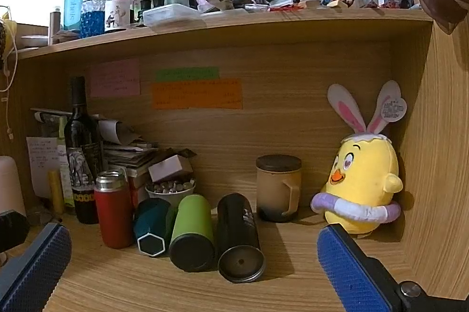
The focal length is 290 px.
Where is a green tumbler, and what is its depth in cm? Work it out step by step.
Pixel: (192, 244)
Edge pixels: (172, 232), (212, 232)
Apparent span = 212 - 172 = 40 px
True span: about 5.9 cm
Distance = focal length * true span / apparent span = 290 * 5.9 / 40 = 42.8 cm
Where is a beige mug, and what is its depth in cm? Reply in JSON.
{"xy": [278, 173], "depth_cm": 51.1}
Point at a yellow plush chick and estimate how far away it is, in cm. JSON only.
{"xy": [365, 167], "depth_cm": 40.8}
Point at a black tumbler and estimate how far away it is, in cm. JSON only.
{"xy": [242, 259], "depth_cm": 36.7}
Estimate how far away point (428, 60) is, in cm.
29.9
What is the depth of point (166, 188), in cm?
59.5
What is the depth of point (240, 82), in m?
0.59
